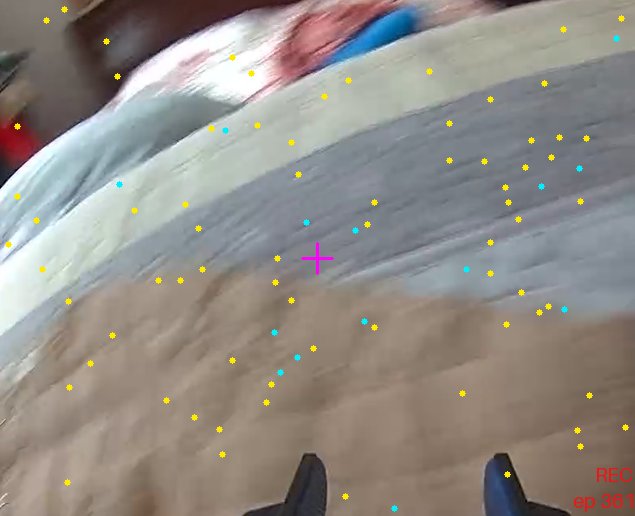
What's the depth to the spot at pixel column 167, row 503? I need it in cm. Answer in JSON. {"answer_cm": 22.3}
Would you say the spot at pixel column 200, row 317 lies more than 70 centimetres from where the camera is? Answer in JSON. {"answer": false}
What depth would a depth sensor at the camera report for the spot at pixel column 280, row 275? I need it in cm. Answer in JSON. {"answer_cm": 29.9}
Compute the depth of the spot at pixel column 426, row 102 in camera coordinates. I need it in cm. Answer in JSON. {"answer_cm": 37.2}
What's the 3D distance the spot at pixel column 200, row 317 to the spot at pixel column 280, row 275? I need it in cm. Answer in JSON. {"answer_cm": 5.8}
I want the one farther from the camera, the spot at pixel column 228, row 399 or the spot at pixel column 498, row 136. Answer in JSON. {"answer": "spot at pixel column 498, row 136"}
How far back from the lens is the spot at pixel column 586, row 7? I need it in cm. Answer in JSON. {"answer_cm": 41.8}
